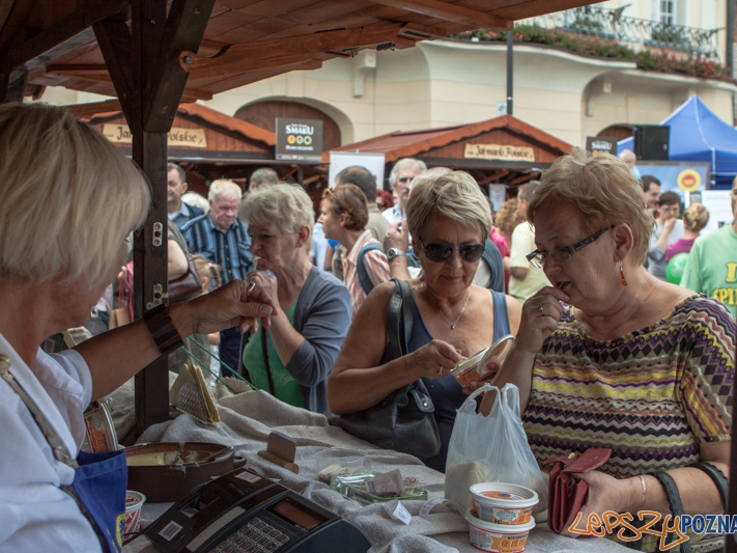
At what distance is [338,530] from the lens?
1507mm

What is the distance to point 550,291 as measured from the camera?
200cm

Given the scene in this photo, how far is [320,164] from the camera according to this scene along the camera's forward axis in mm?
10214

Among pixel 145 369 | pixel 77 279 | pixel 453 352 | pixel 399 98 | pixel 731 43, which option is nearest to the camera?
pixel 77 279

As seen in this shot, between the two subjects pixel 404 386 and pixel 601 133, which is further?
pixel 601 133

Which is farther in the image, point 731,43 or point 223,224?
point 731,43

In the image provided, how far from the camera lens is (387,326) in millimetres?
2477

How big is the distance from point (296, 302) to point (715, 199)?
6895 millimetres

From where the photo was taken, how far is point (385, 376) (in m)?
2.31

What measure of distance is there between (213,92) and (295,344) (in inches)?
65.3

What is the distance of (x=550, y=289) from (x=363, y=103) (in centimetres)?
1742

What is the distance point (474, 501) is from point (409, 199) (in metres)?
1.28

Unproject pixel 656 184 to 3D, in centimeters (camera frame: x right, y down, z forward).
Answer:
(308, -99, 786)

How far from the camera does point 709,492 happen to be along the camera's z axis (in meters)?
1.71

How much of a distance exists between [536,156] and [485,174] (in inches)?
42.1

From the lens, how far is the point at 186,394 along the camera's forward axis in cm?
263

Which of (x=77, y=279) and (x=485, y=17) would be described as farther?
(x=485, y=17)

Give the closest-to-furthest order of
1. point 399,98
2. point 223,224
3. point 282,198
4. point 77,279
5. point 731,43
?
point 77,279 → point 282,198 → point 223,224 → point 399,98 → point 731,43

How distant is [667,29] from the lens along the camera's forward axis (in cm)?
2198

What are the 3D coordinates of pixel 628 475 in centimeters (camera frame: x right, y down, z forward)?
(65, 49, 183)

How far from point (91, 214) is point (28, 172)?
12 centimetres

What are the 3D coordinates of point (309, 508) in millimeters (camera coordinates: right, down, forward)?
(-125, 492, 1553)

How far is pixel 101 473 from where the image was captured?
4.15 feet
